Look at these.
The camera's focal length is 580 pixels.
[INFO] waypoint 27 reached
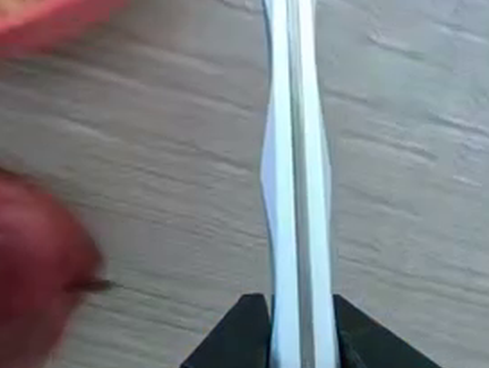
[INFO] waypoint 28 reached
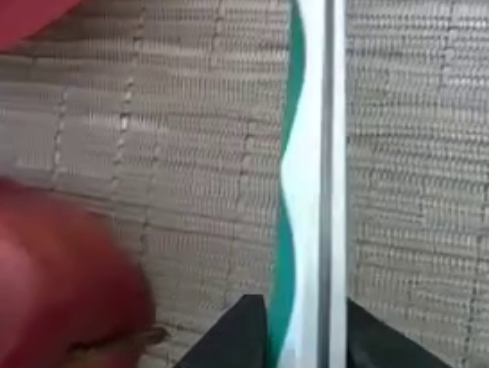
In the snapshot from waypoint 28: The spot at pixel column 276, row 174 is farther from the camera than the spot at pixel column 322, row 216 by 0.050 m.
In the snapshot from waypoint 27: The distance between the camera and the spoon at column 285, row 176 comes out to 0.090 m.
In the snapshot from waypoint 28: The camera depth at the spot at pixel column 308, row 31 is 0.098 m.
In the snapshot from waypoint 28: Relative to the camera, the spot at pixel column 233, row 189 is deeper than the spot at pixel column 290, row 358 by 0.061 m.
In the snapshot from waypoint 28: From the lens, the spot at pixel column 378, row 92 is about 0.133 m away.
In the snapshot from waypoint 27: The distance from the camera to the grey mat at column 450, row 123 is 0.207 m.
